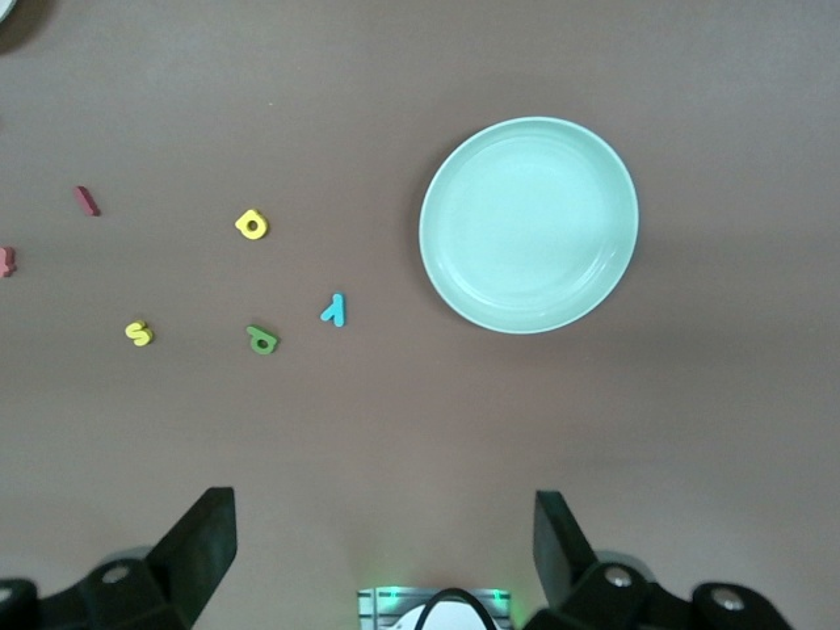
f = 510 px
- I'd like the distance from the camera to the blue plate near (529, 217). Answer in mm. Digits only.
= 479
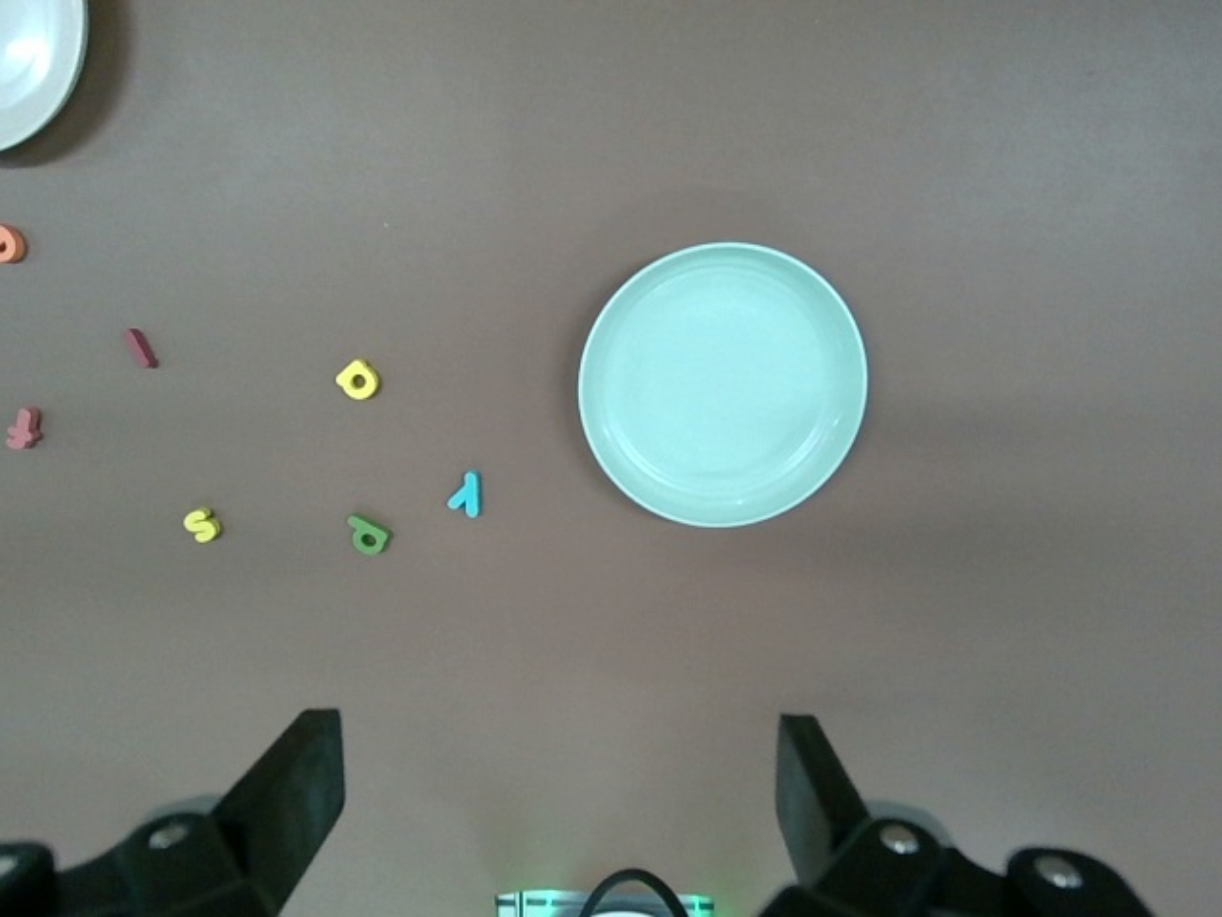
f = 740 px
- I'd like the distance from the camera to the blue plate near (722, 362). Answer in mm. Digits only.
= 525
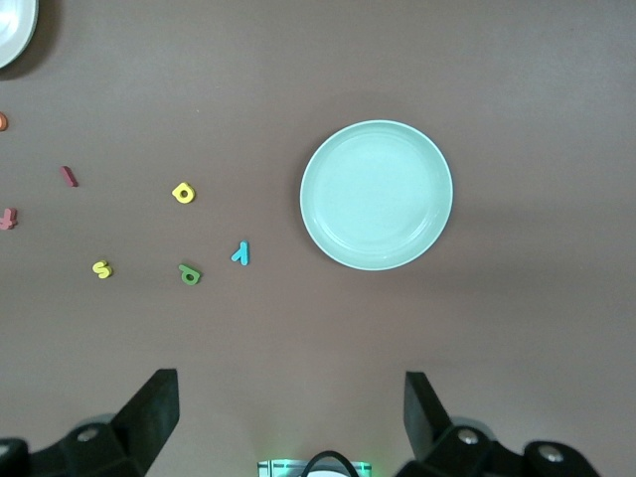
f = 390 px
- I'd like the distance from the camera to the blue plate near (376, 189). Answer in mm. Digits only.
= 519
